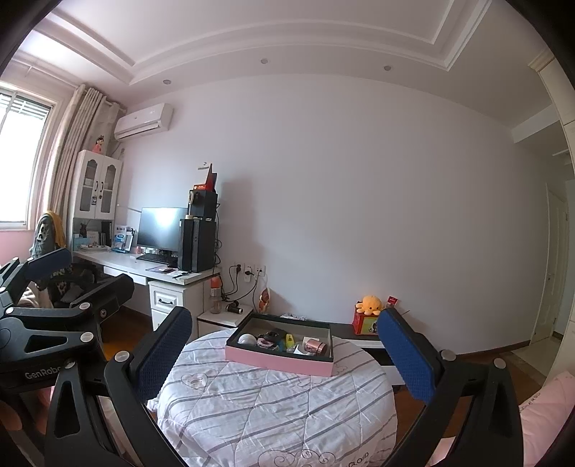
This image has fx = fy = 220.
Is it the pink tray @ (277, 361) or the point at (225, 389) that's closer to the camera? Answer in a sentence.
Measured from the camera, the closer of the pink tray @ (277, 361) and the point at (225, 389) is the point at (225, 389).

